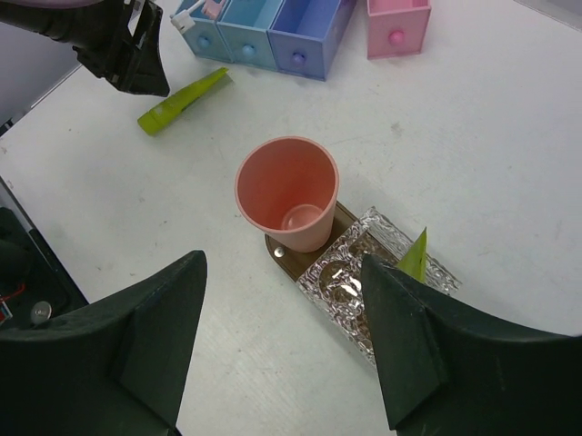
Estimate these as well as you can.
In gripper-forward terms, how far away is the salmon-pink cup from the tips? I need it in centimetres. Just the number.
18.3
